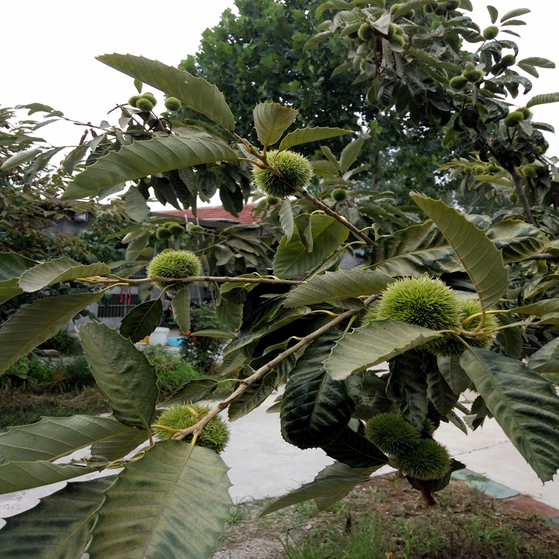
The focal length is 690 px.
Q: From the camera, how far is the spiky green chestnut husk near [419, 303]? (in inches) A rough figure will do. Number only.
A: 21
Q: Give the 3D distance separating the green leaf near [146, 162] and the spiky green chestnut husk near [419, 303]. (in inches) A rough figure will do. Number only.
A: 10
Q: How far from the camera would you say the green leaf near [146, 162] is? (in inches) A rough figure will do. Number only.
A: 22
